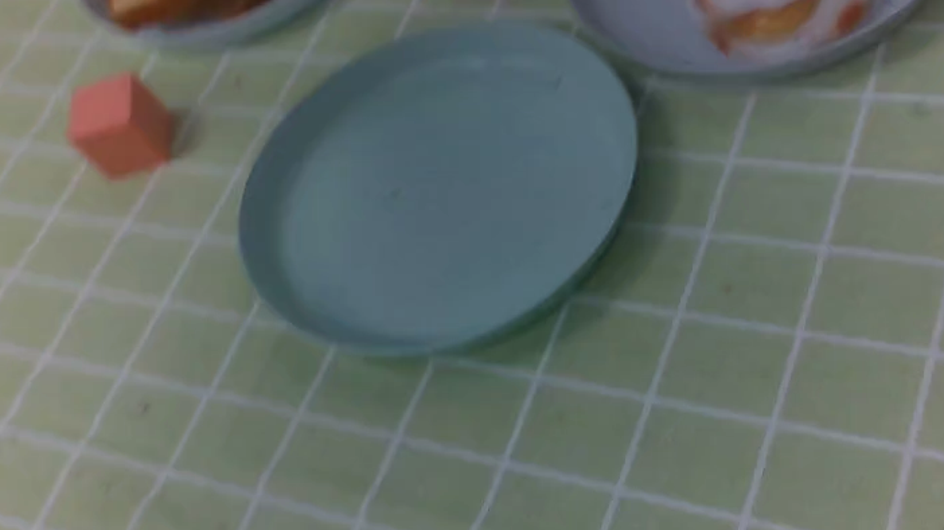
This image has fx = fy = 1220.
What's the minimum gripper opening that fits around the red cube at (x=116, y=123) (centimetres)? 5.5 centimetres
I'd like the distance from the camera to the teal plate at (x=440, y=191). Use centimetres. 55.7 centimetres
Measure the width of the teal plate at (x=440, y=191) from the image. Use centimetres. 18.7 centimetres
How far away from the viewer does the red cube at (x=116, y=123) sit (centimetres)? 60.3 centimetres
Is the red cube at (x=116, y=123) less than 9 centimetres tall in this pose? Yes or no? Yes
